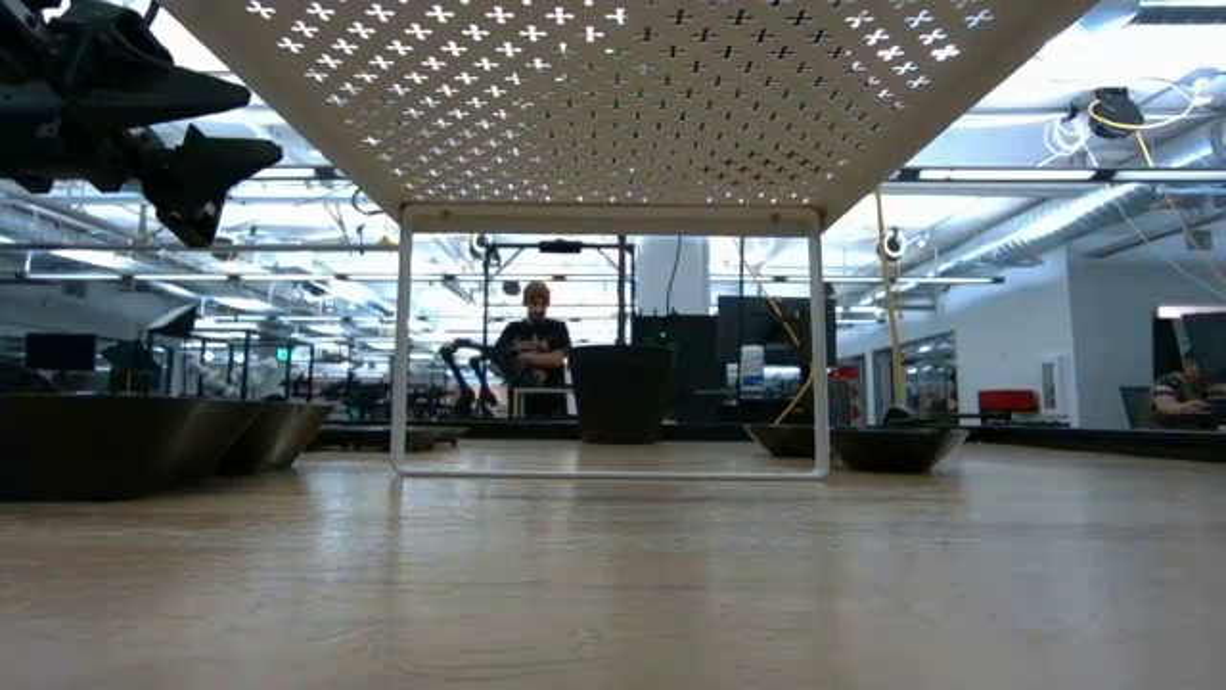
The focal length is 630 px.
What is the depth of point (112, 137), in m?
0.362
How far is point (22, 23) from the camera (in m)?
0.298
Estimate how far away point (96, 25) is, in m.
0.325
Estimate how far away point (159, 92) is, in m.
0.329
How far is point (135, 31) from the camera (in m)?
0.385
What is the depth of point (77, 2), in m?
0.367
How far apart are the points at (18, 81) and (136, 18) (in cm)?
11.9
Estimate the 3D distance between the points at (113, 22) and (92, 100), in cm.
9.3
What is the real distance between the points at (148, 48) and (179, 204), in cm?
10.3
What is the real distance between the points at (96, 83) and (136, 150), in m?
0.068
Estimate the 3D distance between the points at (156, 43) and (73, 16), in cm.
4.2
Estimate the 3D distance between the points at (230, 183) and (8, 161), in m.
0.108
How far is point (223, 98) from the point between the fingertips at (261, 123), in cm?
2.9
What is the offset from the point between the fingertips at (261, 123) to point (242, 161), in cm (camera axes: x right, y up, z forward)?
-2.2, -1.7, 1.7
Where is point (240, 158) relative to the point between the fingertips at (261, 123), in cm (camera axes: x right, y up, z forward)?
-2.4, -1.5, 1.9
